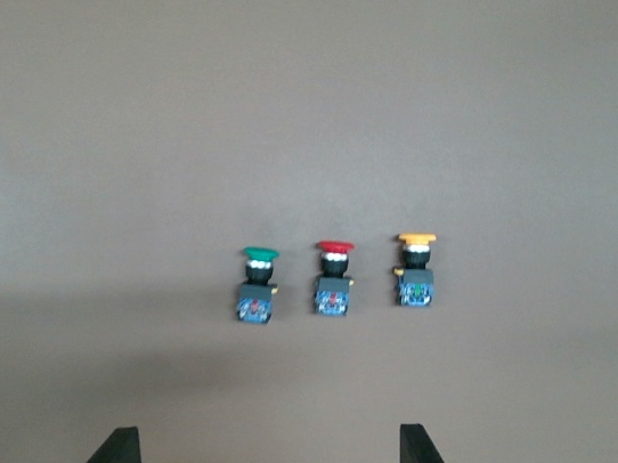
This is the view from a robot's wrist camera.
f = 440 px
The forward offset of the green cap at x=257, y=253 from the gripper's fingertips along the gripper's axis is 29.6 cm.
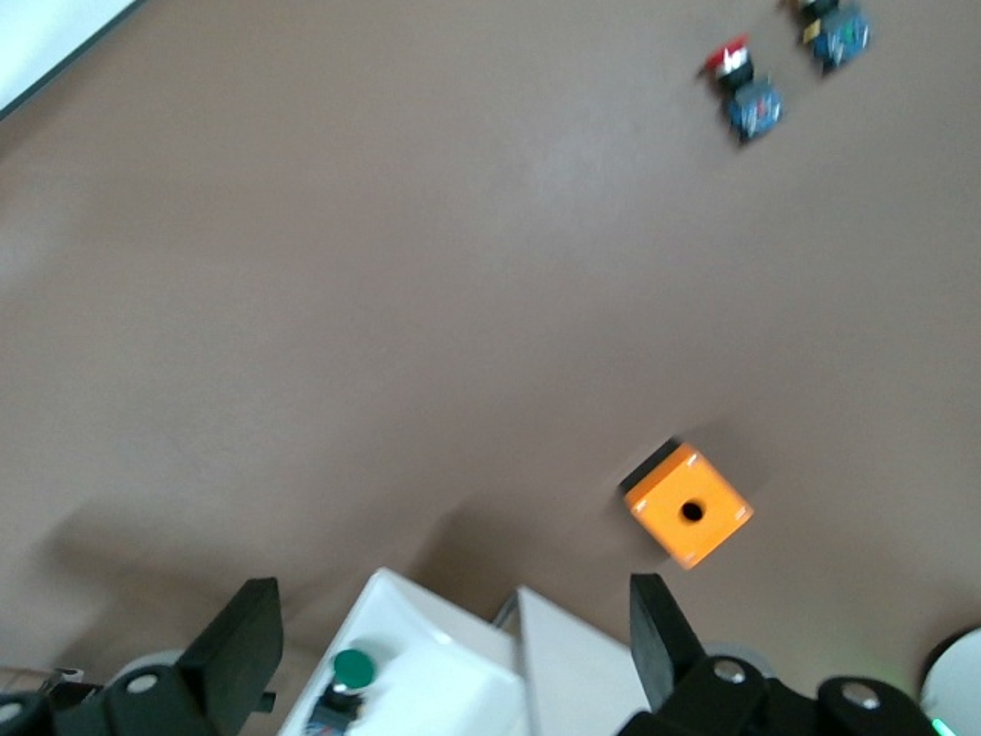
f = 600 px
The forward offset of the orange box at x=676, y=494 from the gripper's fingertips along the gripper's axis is 33.6 cm.
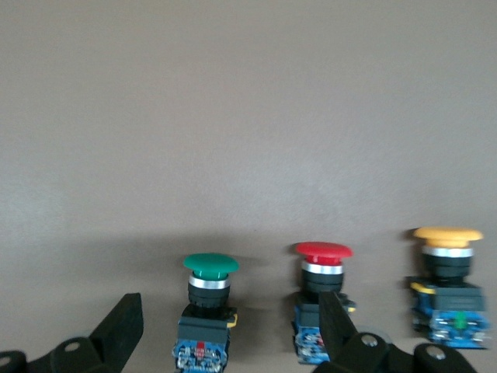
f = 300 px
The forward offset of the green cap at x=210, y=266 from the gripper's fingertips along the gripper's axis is 3.6 cm.
